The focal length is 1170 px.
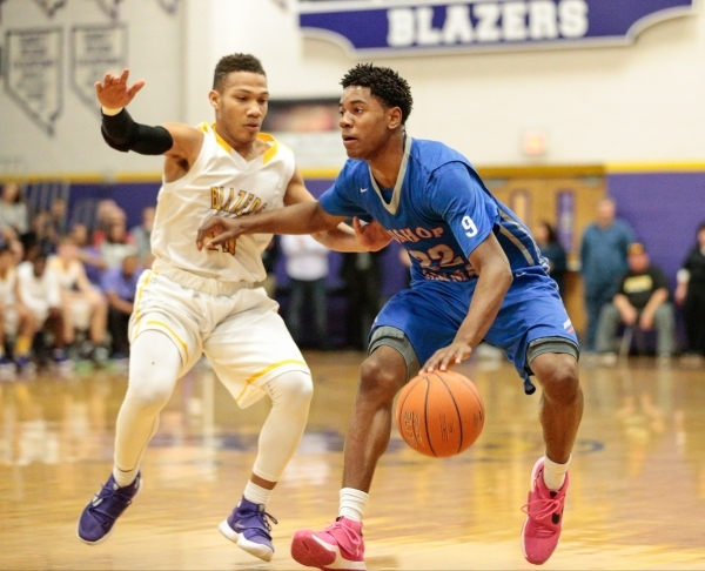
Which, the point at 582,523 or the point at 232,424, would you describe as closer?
the point at 582,523

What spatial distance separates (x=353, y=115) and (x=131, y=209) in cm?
1497

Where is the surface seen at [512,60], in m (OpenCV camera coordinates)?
(2.41, -3.38, 17.53)

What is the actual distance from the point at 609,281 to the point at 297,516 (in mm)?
11149

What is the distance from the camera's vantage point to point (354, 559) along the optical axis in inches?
175

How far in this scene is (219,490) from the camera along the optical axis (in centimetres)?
660

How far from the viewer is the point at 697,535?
5375 millimetres

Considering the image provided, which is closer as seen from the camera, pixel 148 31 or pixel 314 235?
pixel 314 235

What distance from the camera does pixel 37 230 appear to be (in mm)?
16891

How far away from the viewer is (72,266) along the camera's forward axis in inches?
601

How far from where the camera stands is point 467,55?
17734mm

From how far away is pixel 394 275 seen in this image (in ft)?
59.1

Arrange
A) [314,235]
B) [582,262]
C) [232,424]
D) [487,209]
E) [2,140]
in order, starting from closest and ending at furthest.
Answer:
[487,209]
[314,235]
[232,424]
[582,262]
[2,140]

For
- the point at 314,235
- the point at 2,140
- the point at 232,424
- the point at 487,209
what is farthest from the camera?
the point at 2,140

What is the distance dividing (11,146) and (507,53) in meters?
8.63

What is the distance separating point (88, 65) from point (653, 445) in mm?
13825

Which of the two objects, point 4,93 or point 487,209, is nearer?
point 487,209

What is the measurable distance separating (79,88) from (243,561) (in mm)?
15828

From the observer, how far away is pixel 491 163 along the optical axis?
1778 cm

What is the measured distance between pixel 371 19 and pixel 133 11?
4.15 metres

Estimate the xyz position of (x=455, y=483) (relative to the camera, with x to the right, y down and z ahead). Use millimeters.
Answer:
(605, 1166, 6871)

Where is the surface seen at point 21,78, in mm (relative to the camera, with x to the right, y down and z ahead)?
(-5660, -3549, 19969)

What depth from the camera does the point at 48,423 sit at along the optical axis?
31.4 feet
